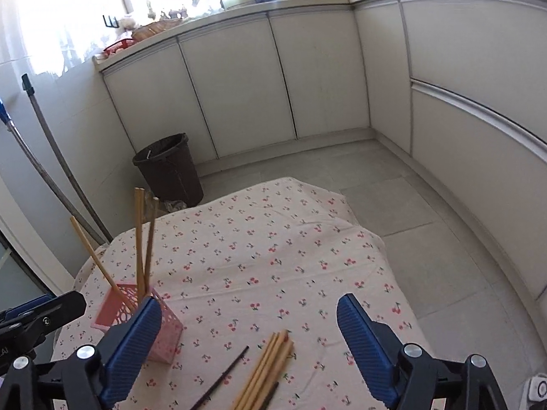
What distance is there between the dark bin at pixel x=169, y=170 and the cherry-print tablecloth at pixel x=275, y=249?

roughly 0.72 m

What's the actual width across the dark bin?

Maybe 0.22 m.

